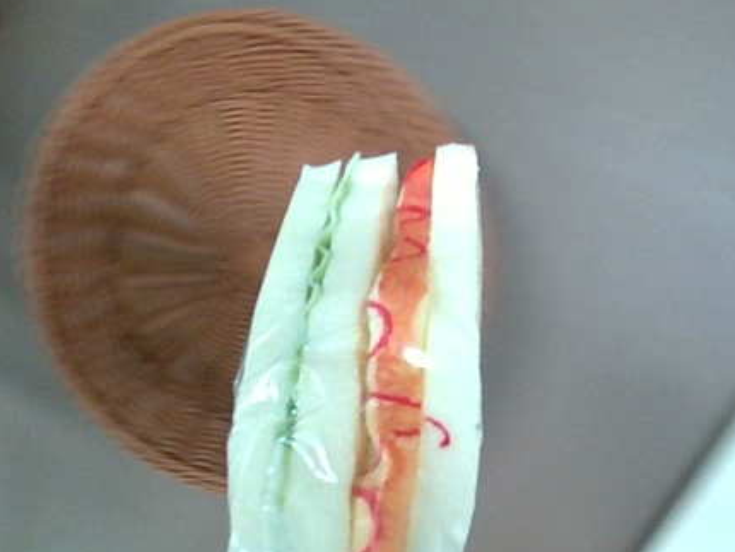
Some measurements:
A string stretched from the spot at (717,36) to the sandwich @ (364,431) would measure 38 cm.
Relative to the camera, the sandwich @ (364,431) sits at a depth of 12 cm.
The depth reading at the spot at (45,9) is 48 cm.
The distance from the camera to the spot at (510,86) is 42 cm.
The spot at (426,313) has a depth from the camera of 13 cm.
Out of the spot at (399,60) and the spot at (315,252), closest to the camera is the spot at (315,252).
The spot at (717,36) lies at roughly 39 cm from the camera.
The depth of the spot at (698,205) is 40 cm.
